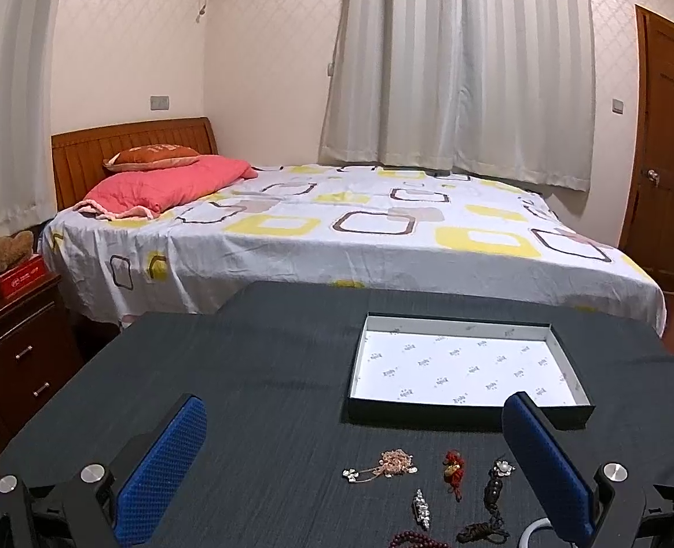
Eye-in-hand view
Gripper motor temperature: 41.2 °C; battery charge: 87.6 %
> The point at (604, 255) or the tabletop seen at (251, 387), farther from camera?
point at (604, 255)
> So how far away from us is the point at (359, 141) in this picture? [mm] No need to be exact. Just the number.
2054
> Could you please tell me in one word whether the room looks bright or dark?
Bright
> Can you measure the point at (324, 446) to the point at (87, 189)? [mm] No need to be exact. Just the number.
1556
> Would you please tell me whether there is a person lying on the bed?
No, nobody is lying on the bed.
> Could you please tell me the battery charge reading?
The battery charge reading is 87.6 %.
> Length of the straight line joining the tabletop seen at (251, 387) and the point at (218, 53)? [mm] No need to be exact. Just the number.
2430
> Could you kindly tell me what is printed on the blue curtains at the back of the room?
The curtains are pale grey and look plain.
